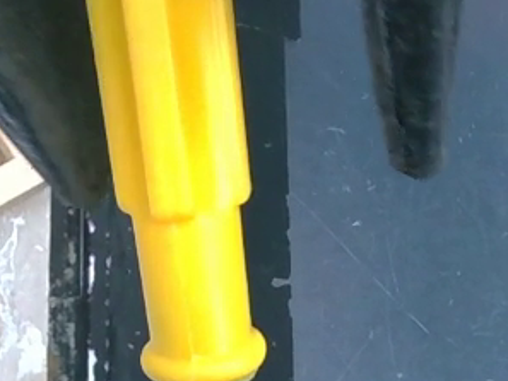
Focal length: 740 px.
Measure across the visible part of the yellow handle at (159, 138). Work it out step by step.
Physical span ≈ 1.8 cm
Edges: (111, 145), (243, 127)
Span in the image = √((243 - 111)² + (145 - 127)²) = 133 px
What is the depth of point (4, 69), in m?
0.093
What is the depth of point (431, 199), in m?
0.461
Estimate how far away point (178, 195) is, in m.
0.097
